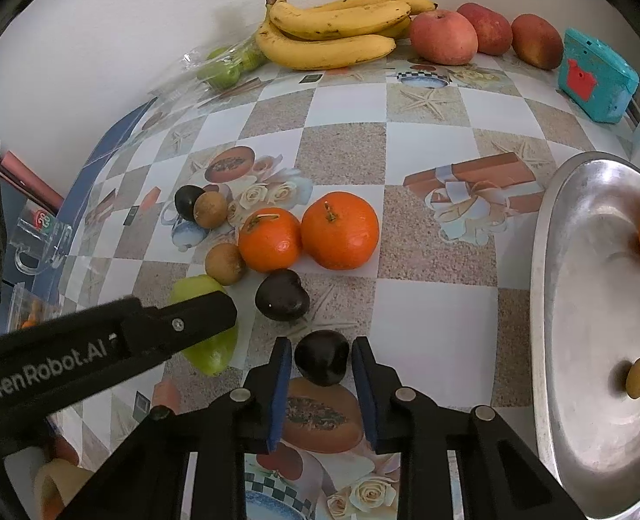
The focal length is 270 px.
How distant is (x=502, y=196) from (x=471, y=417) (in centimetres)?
13.1

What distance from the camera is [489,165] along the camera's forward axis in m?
0.143

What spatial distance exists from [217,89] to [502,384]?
431 mm

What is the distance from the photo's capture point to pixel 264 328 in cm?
14.4

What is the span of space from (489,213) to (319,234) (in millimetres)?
101

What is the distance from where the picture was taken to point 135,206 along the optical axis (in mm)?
242

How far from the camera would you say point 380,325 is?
128 millimetres

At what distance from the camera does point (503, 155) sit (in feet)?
0.469

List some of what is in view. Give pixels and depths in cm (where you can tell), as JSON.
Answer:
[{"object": "silver tray", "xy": [542, 282], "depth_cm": 8.3}, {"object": "dark plum", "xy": [322, 357], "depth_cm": 11.1}, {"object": "clear glass mug", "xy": [41, 238]}, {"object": "teal box", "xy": [597, 79]}]

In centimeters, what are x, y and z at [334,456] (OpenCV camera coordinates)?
(0.7, 9.6, 10.5)

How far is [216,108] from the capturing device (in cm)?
26.5

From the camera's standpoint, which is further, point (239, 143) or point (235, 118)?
point (235, 118)

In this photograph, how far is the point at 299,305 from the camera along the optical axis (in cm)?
12.8

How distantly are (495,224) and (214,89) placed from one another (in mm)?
384

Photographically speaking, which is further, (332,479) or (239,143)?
(239,143)

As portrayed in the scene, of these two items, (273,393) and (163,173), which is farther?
(163,173)

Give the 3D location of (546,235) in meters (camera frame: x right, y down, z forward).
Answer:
(0.102, -0.013, 0.089)

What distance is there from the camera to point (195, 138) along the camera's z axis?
0.251 meters
